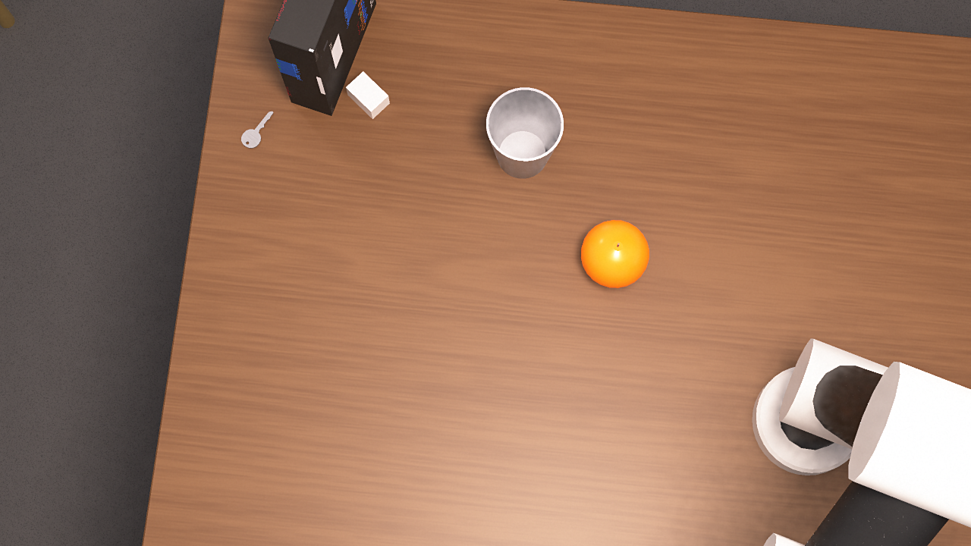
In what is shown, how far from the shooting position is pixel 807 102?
187.3cm

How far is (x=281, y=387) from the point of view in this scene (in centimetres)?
178.6

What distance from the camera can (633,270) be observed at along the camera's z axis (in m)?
1.76

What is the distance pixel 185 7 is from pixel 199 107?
0.19 m

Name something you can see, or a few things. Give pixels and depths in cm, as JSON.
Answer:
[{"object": "cup", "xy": [524, 130], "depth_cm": 185.8}, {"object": "key", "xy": [254, 134], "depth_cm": 185.8}]

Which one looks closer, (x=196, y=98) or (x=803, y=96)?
(x=803, y=96)

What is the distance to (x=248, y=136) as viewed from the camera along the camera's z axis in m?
1.86

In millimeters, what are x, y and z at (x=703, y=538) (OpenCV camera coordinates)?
(256, 311, 1745)

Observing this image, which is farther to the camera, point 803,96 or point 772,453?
point 803,96

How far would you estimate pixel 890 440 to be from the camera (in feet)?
3.50

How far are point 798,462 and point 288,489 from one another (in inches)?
23.59

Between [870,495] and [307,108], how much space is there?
0.98 meters

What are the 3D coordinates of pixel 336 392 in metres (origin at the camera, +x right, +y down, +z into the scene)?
(-0.179, 0.144, 1.785)

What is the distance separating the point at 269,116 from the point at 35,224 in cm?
89.8

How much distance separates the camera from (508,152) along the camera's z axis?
185.2 cm

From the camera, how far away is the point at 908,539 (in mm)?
1126

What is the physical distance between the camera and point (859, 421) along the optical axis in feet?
4.13

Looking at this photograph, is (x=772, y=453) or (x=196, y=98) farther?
(x=196, y=98)
